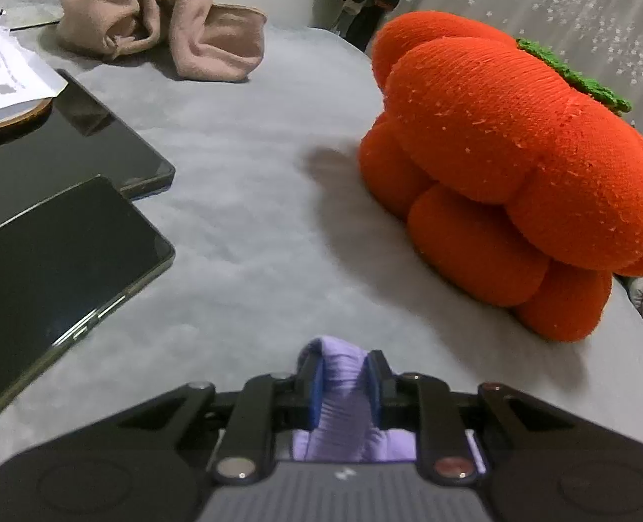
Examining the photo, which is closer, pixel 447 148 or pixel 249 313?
pixel 249 313

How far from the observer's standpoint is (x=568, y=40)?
1.554 metres

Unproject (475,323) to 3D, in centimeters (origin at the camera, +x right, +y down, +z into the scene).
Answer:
(13.4, 5.5, 30.2)

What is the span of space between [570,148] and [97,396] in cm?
29.5

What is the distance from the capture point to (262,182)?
31.5cm

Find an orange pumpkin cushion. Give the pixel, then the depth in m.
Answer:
(513, 168), 0.215 m

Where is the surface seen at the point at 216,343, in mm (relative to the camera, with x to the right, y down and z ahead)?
(-54, 42, 181)

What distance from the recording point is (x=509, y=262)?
292 millimetres

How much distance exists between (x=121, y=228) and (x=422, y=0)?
252.3cm

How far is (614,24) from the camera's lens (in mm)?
1333

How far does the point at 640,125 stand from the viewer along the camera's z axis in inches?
59.01

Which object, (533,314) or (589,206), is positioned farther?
(533,314)

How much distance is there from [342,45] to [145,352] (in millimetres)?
1519

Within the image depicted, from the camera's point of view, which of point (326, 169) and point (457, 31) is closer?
point (457, 31)

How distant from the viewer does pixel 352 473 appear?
0.200 feet

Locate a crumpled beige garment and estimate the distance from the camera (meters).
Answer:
[197,38], 0.441 meters

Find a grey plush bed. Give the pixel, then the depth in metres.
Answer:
[248,218], 0.270 metres

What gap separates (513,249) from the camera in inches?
11.36

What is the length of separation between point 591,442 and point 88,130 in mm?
346

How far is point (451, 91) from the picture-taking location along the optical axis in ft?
0.708
